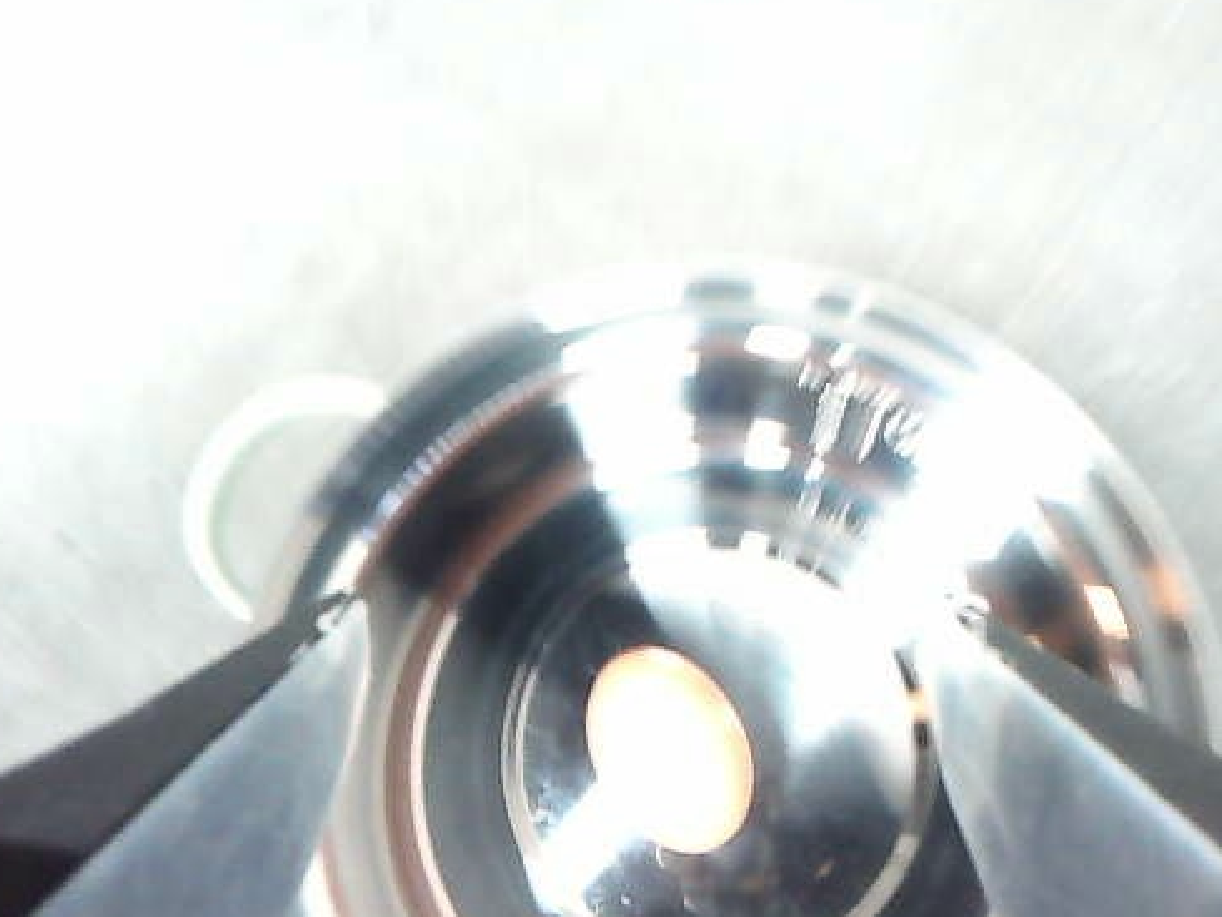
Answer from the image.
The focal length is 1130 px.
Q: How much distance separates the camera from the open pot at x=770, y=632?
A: 36.9 cm
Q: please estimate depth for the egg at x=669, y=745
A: 36.2 cm
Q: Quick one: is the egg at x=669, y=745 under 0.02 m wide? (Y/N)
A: N
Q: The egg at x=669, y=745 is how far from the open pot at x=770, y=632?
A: 4.8 cm
